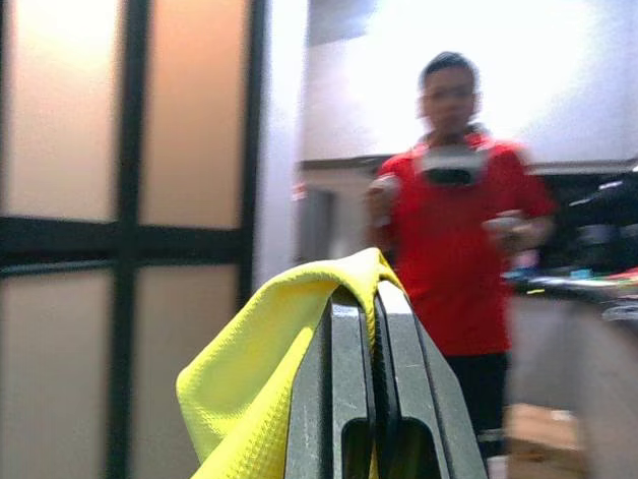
Q1. which one is more distant the point at (453, 148) or the point at (336, 377)
A1. point at (453, 148)

Q2. Can you tell me whether the point at (134, 163) or the point at (499, 231) is closer to the camera?
A2. point at (134, 163)

Q3. which of the point at (273, 156) and the point at (121, 60) does the camera see from farther away
A3. point at (273, 156)

Q4. What is the depth value of the point at (109, 77) in centimetres? A rough figure will do. Just the number.
A4. 77

